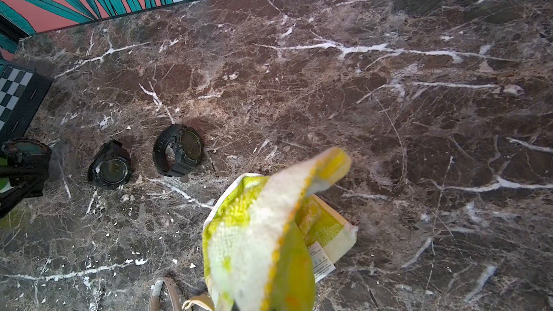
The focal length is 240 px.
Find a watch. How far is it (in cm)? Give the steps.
Pixel: (179, 137)
Endpoints: (158, 170), (196, 131)
Size in pixels = sqrt((196 - 158)**2 + (170 - 131)**2) = 54 px
True size ~ 7.7 cm
Depth = focal length * true size / size in pixels = 240 * 7.7 / 54 = 34.2 cm
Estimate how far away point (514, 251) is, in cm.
22.6
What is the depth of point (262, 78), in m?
0.366
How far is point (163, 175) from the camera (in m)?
0.373
